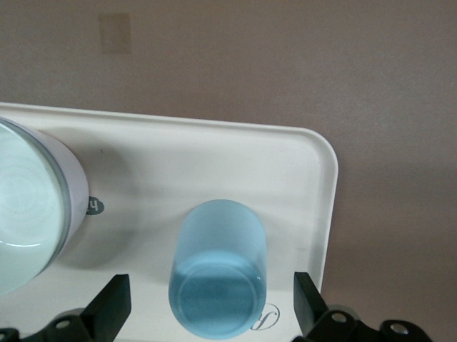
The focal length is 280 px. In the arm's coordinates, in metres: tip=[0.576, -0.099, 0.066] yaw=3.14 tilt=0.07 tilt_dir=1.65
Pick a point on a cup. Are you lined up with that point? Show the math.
Cup: at (218, 281)
Spot straight below the gripper: (213, 278)
Gap right in the picture: about 0.004 m
Gap up in the picture: about 0.010 m
Picture right, in the arm's axes = (cos(yaw), sin(yaw)) = (cos(3.14), sin(3.14)) = (-1.000, 0.002)
Picture up, in the arm's axes = (-sin(yaw), cos(yaw)) = (-0.002, -1.000)
Move = gap right * picture right + gap up * picture up = 0.004 * (-1.000, 0.002) + 0.010 * (-0.002, -1.000) = (-0.004, -0.010) m
New position = tip + move = (0.576, -0.099) + (-0.004, -0.010) = (0.572, -0.109) m
Distance to move = sqrt((-0.004)^2 + (-0.010)^2) = 0.011 m
Lined up (within 0.02 m)? 0.011 < 0.02, so yes
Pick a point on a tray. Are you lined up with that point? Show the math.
Tray: at (153, 167)
Spot straight below the gripper: (213, 278)
Gap right in the picture: about -0.051 m
Gap up in the picture: about 0.059 m
Picture right, in the arm's axes = (cos(yaw), sin(yaw)) = (cos(3.14), sin(3.14)) = (-1.000, 0.002)
Picture up, in the arm's axes = (-sin(yaw), cos(yaw)) = (-0.002, -1.000)
Move = gap right * picture right + gap up * picture up = -0.051 * (-1.000, 0.002) + 0.059 * (-0.002, -1.000) = (0.051, -0.059) m
New position = tip + move = (0.576, -0.099) + (0.051, -0.059) = (0.627, -0.158) m
Distance to move = sqrt(0.051^2 + (-0.059)^2) = 0.078 m
Lined up (within 0.02 m)? 0.078 >= 0.02, so no
